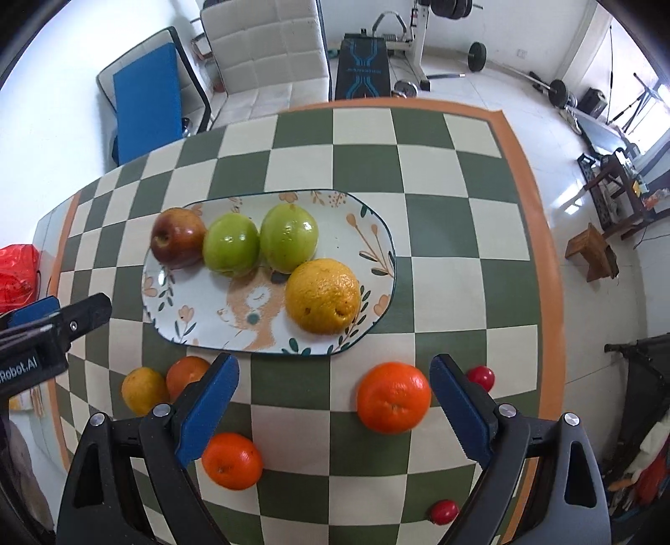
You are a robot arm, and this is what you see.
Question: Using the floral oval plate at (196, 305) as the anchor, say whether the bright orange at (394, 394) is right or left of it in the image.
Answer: Right.

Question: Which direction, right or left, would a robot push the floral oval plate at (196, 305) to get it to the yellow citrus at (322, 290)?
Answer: Right.

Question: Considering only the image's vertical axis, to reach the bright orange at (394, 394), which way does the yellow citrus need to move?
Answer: Down.

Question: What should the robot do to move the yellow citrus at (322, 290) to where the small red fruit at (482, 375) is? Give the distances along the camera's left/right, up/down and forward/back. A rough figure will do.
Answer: Right: 0.15 meters, down: 0.08 meters and forward: 0.02 meters.

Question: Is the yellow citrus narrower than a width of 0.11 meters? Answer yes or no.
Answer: Yes.

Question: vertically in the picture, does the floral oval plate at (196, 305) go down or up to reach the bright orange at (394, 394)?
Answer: Down.

